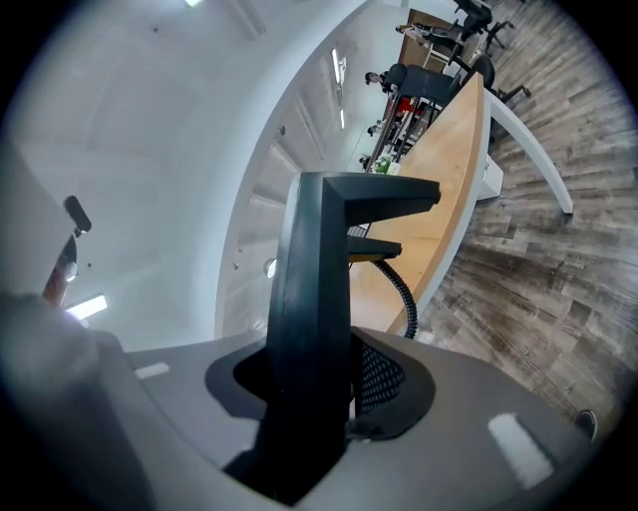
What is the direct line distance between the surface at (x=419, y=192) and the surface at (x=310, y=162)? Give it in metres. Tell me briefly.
distance from the surface at (x=419, y=192) to the surface at (x=310, y=162) is roughly 6.704 metres
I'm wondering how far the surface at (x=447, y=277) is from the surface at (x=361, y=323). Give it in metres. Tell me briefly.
The distance from the surface at (x=361, y=323) to the surface at (x=447, y=277) is 1.026 metres.
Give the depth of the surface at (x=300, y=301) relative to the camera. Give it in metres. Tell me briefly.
The camera sees the surface at (x=300, y=301) at a depth of 0.069 metres.
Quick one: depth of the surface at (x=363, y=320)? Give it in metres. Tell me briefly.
The depth of the surface at (x=363, y=320) is 0.499 metres.
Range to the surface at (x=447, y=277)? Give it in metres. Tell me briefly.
From the viewpoint of this photo, the surface at (x=447, y=277) is 1.020 metres away.
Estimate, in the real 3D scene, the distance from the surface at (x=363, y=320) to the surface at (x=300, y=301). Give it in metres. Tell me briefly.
The estimated distance from the surface at (x=300, y=301) to the surface at (x=363, y=320) is 0.505 metres.
